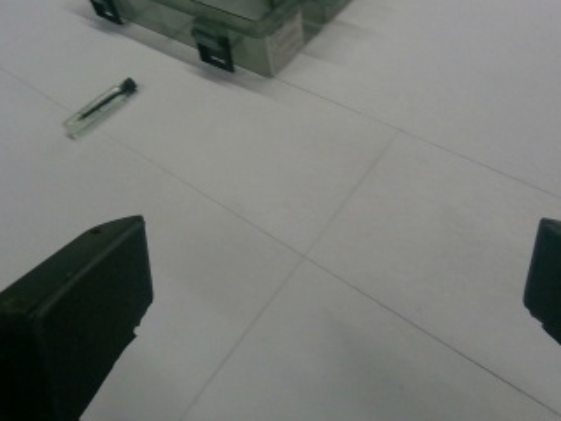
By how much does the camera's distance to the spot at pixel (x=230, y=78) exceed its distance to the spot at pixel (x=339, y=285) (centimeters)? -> 8.2 cm.
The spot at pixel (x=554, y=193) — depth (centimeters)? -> 17.9 cm.
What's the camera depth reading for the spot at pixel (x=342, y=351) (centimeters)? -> 15.7 cm.
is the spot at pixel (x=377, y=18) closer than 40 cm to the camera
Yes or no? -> Yes.
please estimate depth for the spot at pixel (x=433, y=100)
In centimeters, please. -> 22.0 cm.
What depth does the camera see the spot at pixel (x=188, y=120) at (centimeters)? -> 24.0 cm.
